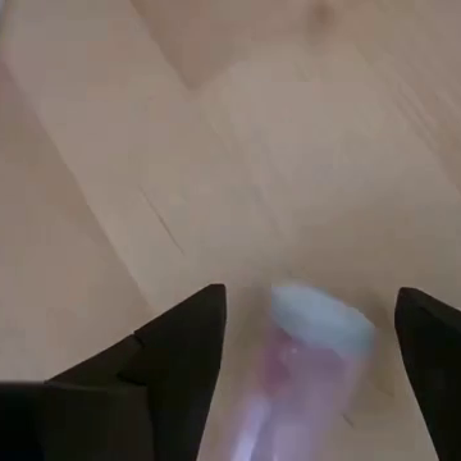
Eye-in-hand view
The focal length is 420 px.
| the pink bottle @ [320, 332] from gripper fingertips (cm) | 1.1 |
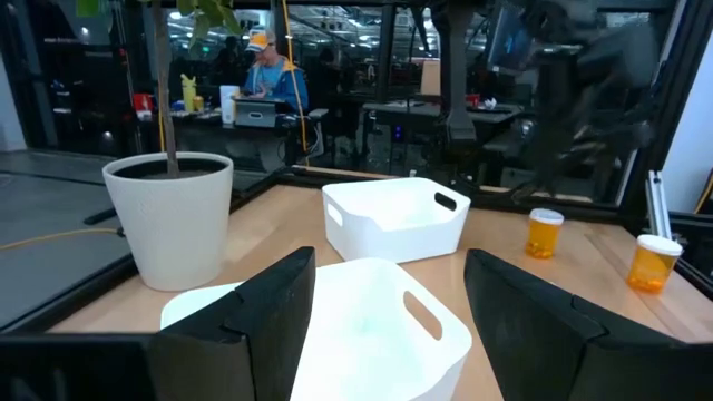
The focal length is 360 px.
| the white plastic bin @ [372, 360] from gripper fingertips (cm) | 25.5 |
